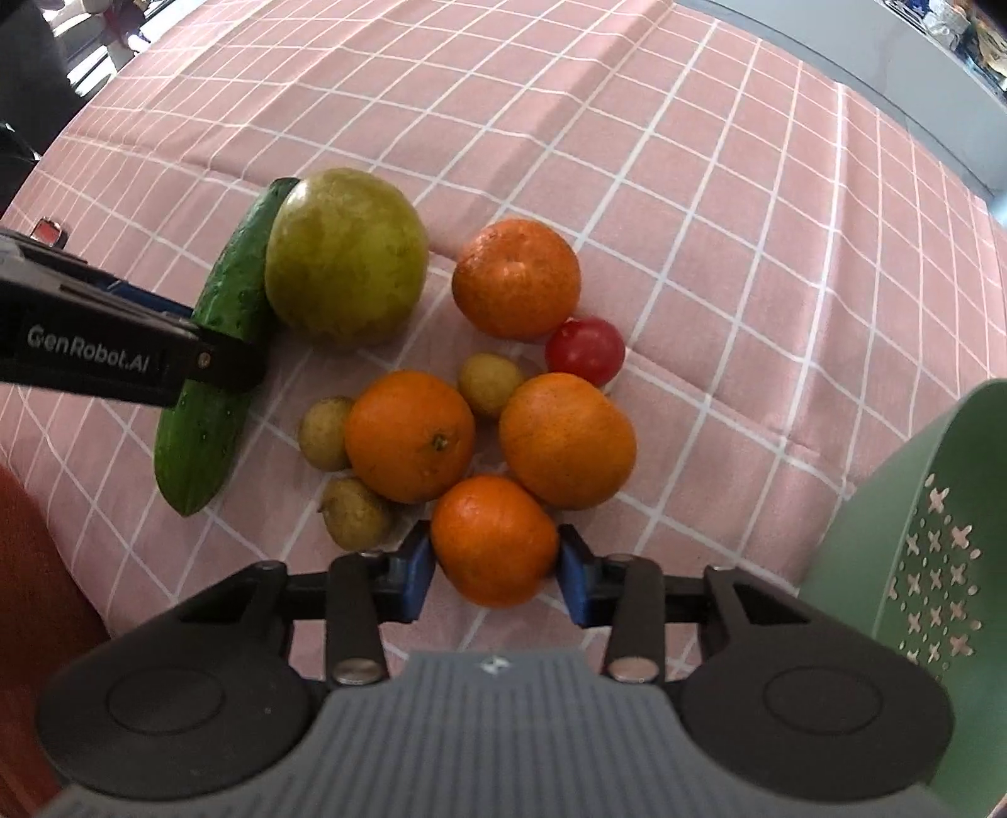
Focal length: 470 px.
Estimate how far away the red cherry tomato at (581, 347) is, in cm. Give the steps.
Actual span: about 2.8 cm
Edges: (549, 337), (623, 360)
Span in pixels = sqrt((623 - 549)^2 + (360 - 337)^2) = 77 px
Distance = focal length * actual span / span in pixels = 470 * 2.8 / 77 = 17.1 cm
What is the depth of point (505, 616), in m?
0.16
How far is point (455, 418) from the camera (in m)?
0.14
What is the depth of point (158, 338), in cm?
8.5
